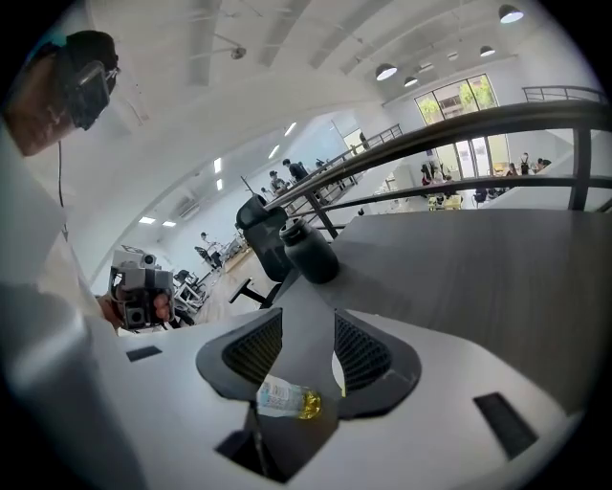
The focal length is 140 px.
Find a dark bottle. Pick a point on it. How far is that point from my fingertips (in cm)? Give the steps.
Where the fingertips would meet: at (297, 312), depth ≈ 10.7 cm
Dark bottle: at (309, 253), depth ≈ 43.3 cm
Ahead = object depth - fingertip depth = 43.3 - 10.7 = 32.6 cm
Right of the fingertips ≈ 1.5 cm
Down from the fingertips ≈ -2.7 cm
Total distance = sqrt(ahead^2 + right^2 + down^2) = sqrt(32.6^2 + 1.5^2 + (-2.7)^2) = 32.7 cm
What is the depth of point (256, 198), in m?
0.88
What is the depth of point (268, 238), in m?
1.04
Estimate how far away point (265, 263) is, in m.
1.15
